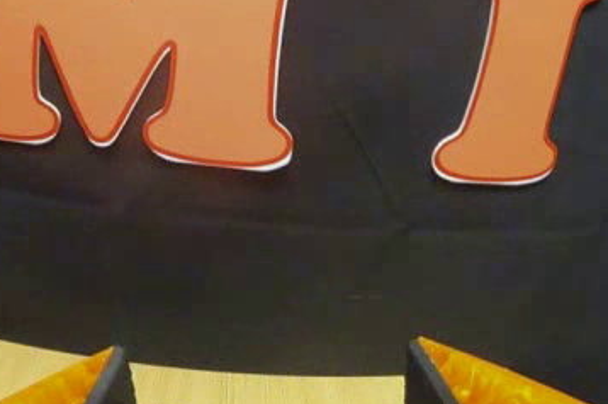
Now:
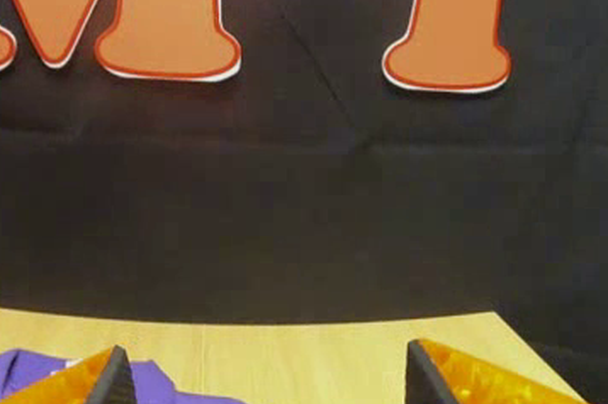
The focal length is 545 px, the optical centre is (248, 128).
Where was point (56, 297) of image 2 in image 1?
[88, 343]
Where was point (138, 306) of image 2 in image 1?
[169, 360]
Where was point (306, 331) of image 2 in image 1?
[326, 386]
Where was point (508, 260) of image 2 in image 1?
[526, 330]
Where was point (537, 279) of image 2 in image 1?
[551, 346]
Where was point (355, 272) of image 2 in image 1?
[379, 337]
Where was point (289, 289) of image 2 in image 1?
[314, 349]
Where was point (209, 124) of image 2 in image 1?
[254, 208]
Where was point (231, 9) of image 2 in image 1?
[286, 100]
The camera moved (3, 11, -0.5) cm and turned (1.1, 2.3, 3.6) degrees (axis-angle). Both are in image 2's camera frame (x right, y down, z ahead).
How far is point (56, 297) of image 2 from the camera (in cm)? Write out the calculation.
Same point in image 1: (88, 343)
Lens distortion: too large to triangulate
Depth by eye: about 67.7 cm
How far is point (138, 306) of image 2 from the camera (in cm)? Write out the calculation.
Same point in image 1: (169, 360)
Lens distortion: too large to triangulate
Depth by eye: about 68.6 cm
